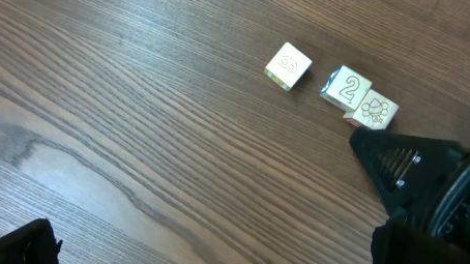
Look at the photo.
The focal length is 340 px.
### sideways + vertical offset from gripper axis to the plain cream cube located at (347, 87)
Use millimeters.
right by 111 mm, down by 32 mm

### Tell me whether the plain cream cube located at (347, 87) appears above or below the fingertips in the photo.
above

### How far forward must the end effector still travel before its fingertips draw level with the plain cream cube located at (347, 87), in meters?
0.204 m

